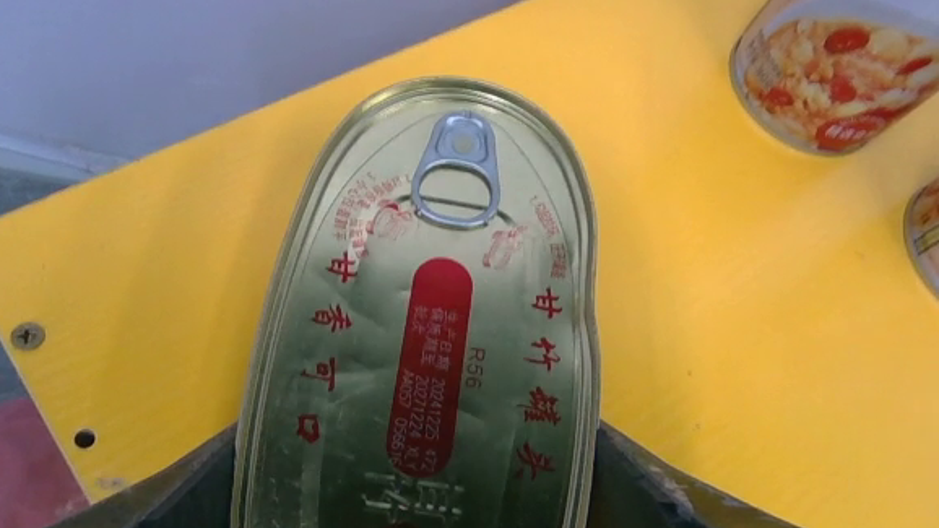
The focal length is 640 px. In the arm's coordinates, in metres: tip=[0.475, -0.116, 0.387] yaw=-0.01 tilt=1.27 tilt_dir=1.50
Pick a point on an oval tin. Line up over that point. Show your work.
Oval tin: at (421, 411)
Going straight down, the gripper lands at: (419, 428)
Gap right in the image ≈ -0.003 m
Gap up in the image ≈ -0.001 m
Image right, in the arm's axes = (cos(yaw), sin(yaw)) = (cos(-0.01), sin(-0.01)) = (1.000, -0.010)
Image up, in the arm's axes = (-sin(yaw), cos(yaw)) = (0.010, 1.000)
Move = gap right * image right + gap up * image up = -0.003 * (1.000, -0.010) + (-0.001) * (0.010, 1.000) = (-0.003, -0.001) m
New position = tip + move = (0.475, -0.116) + (-0.003, -0.001) = (0.472, -0.117) m
Distance to move = sqrt((-0.003)^2 + (-0.001)^2) = 0.003 m
Lined up to begin with (within 0.02 m)? 0.003 < 0.02, so yes
